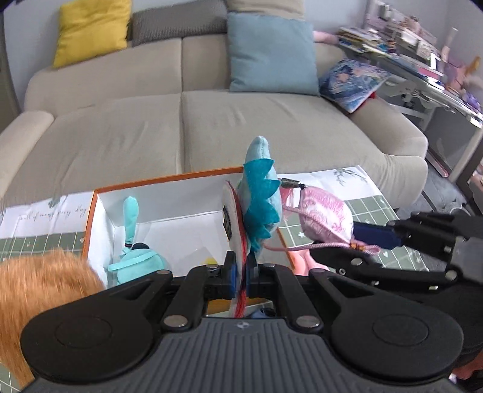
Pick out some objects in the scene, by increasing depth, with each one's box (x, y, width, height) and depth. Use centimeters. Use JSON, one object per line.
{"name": "turquoise plush toy", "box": [222, 136, 60, 181], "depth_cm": 11.9}
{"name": "pink drawstring pouch", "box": [264, 181, 116, 74], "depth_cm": 14.6}
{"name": "white storage box", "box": [83, 167, 207, 110], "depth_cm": 44.3}
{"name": "beige sofa", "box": [0, 35, 427, 173], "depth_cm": 76.7}
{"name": "gray pillow", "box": [132, 0, 95, 47], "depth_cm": 78.8}
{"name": "light blue pillow", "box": [227, 13, 93, 83], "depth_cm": 83.4}
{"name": "blue patterned pillow", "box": [319, 59, 72, 54], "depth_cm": 83.6}
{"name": "pink plush toy", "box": [313, 31, 25, 14], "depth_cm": 97.7}

